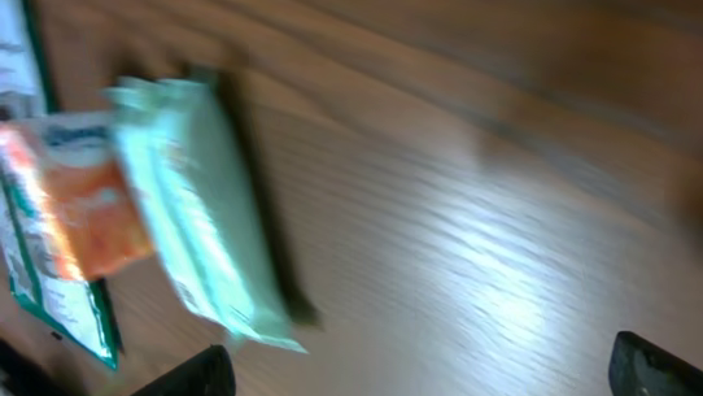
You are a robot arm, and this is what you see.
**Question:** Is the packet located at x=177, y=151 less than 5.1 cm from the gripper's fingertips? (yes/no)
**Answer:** No.

